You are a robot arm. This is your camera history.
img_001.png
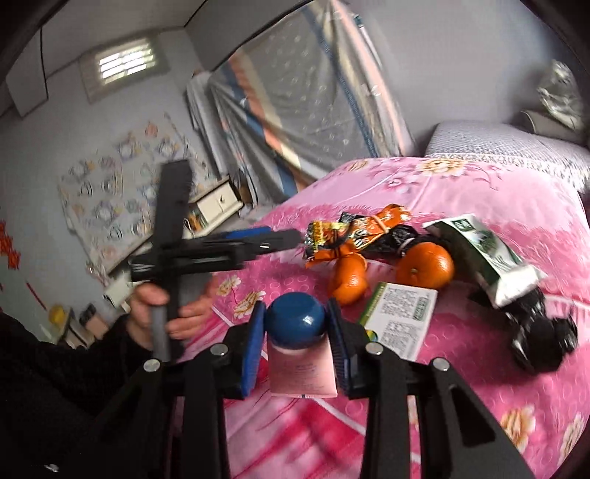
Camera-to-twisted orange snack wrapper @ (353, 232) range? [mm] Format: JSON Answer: {"estimate_mm": 269}
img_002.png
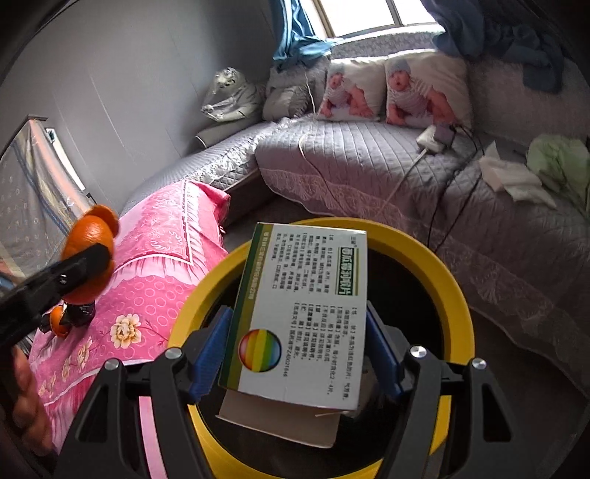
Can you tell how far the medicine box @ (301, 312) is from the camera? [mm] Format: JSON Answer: {"estimate_mm": 104}
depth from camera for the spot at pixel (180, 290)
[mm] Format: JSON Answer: {"estimate_mm": 284}
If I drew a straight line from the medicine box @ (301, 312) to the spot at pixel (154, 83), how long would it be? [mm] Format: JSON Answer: {"estimate_mm": 2260}
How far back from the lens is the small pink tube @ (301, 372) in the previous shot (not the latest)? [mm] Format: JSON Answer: {"estimate_mm": 114}
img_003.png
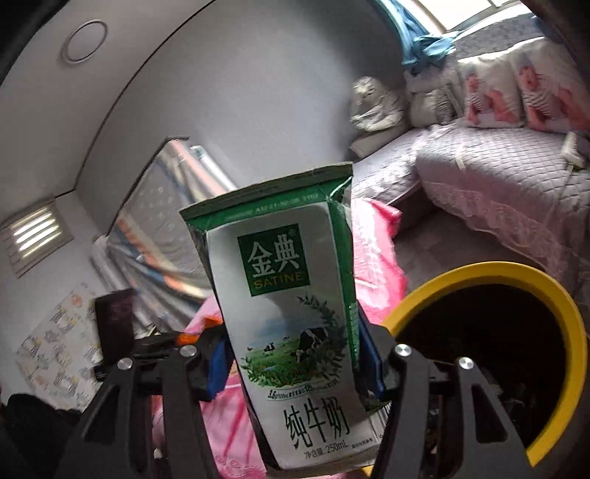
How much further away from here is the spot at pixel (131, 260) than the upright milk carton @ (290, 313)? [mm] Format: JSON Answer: {"estimate_mm": 1938}
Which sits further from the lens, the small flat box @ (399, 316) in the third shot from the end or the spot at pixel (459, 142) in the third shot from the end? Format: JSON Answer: {"estimate": "spot at pixel (459, 142) in the third shot from the end"}
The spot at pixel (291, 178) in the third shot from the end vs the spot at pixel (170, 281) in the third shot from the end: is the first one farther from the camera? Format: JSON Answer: {"estimate": true}
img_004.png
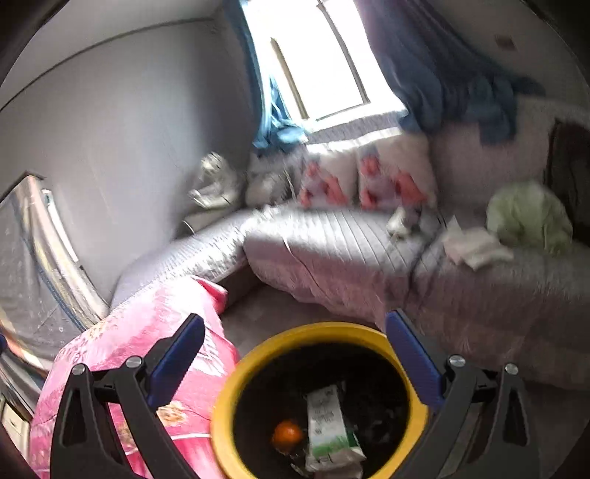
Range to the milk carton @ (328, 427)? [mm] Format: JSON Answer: {"estimate_mm": 263}
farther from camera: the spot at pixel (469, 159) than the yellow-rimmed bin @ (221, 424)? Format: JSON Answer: {"estimate": true}
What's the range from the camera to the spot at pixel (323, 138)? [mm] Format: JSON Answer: {"estimate_mm": 1359}
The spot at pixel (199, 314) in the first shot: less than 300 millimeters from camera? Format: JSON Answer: {"estimate": true}
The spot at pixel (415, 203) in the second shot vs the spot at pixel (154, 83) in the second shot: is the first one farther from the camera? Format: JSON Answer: {"estimate": false}
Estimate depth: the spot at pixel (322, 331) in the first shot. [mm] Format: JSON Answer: {"estimate_mm": 113}
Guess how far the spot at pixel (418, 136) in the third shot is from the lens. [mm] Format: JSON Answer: {"estimate_mm": 1194}
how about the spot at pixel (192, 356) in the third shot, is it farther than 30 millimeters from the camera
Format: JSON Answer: {"estimate": true}
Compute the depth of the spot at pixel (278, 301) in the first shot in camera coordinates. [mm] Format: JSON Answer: {"estimate_mm": 119}
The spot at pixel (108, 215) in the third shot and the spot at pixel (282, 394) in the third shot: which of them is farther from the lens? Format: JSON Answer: {"estimate": "spot at pixel (108, 215) in the third shot"}
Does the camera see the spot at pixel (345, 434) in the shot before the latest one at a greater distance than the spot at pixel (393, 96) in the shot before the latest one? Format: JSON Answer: {"estimate": false}
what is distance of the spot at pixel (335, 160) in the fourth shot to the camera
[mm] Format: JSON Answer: {"estimate_mm": 1140}
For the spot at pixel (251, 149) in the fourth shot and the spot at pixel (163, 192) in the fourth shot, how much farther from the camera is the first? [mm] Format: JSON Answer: {"estimate_mm": 464}
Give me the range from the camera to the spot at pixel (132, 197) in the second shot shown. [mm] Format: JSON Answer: {"estimate_mm": 1375}
